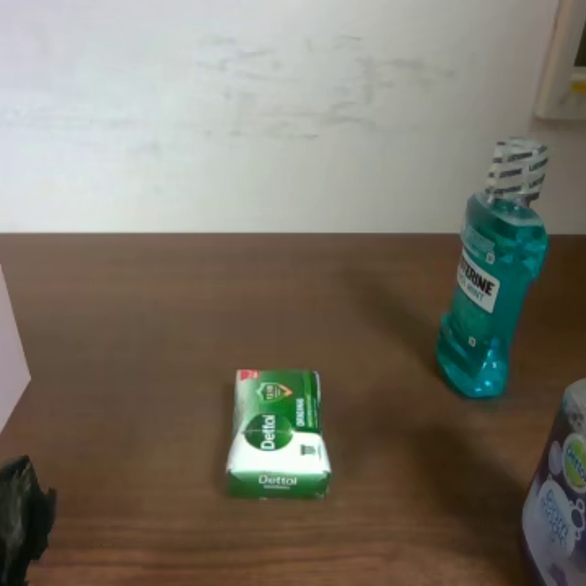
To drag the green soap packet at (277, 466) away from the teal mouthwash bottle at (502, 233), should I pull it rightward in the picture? no
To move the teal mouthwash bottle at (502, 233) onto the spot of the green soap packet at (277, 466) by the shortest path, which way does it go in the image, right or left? left
